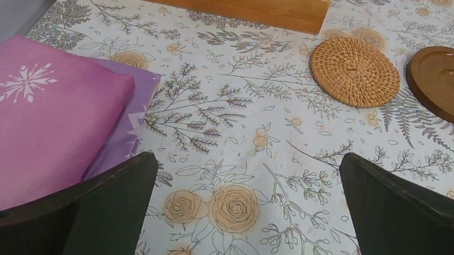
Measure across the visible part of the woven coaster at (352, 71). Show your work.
True size ≈ 9.9 cm
Edges: (313, 52), (396, 93)
Size in pixels = sqrt((396 - 313)^2 + (93 - 52)^2) = 93 px
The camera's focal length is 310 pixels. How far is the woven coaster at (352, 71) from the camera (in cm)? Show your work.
Distance = focal length * true size / size in pixels = 310 * 9.9 / 93 = 33.0 cm
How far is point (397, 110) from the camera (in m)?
0.317
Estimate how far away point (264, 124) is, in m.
0.288
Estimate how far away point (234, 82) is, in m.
0.312
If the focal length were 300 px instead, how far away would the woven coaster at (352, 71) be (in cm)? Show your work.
Distance = focal length * true size / size in pixels = 300 * 9.9 / 93 = 31.9 cm
